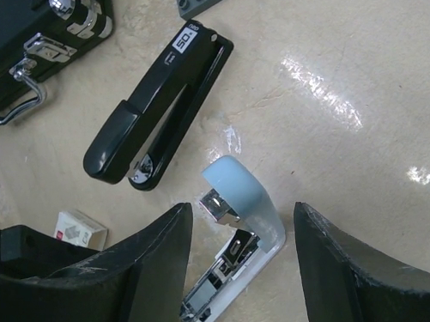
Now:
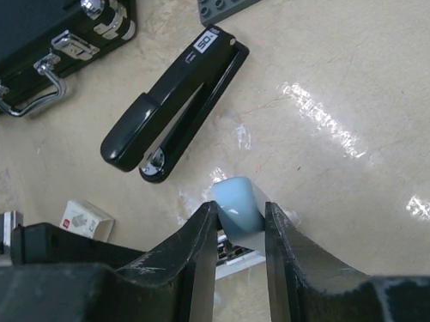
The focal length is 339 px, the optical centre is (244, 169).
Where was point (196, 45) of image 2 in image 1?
[175, 45]
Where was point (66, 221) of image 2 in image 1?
[59, 233]
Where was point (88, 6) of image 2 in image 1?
[58, 5]
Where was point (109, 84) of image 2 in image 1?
[90, 86]
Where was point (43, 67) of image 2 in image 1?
[19, 73]
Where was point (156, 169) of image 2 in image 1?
[146, 176]
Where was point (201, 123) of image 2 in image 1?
[188, 126]
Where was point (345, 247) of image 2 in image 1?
hidden
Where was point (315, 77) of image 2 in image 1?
[305, 72]
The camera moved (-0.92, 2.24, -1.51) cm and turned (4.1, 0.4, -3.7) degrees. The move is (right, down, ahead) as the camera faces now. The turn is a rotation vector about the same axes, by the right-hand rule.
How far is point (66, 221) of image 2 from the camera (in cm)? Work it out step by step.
In image 1: (59, 233)
Lens distortion: small
Without the rotation = (59, 233) rotated by (-4.1, -0.4, 3.7) degrees = (48, 246)
Disparity in y = 246 - 221 = 25 px
Pixels from centre = 246 - 169 = 77 px
Depth = (focal length * move down - pixels from centre * move ahead) / disparity = (339 * 2.24 - 77 * (-1.51)) / 25 = (759.36 - (-116.27)) / 25 = 875.63 / 25 = 35.0 cm
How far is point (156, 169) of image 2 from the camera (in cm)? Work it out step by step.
In image 1: (146, 176)
Lens distortion: small
Without the rotation = (146, 176) rotated by (-4.1, -0.4, 3.7) degrees = (142, 194)
Disparity in y = 194 - 169 = 25 px
Pixels from centre = 194 - 169 = 25 px
Depth = (focal length * move down - pixels from centre * move ahead) / disparity = (339 * 2.24 - 25 * (-1.51)) / 25 = (759.36 - (-37.75)) / 25 = 797.11 / 25 = 31.9 cm
